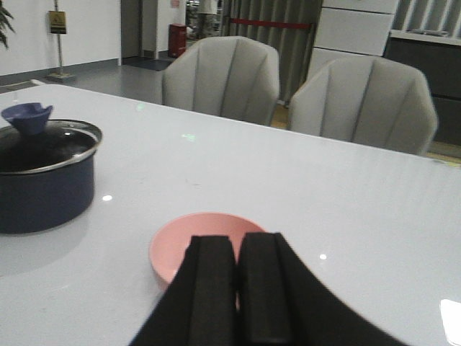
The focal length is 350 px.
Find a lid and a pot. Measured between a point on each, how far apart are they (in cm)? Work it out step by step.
Lid: pixel (63, 143), depth: about 46.4 cm
Pot: pixel (47, 161), depth: about 42.8 cm
Offset across the image: about 2.4 cm
Depth offset = 46.4 - 42.8 = 3.6 cm
Total distance = sqrt(offset across the image^2 + depth offset^2) = sqrt(2.4^2 + 3.6^2) = 4.3 cm
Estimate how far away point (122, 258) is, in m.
0.429
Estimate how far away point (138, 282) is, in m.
0.398
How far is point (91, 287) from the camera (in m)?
0.383
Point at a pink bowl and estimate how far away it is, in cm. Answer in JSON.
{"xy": [171, 239], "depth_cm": 39.5}
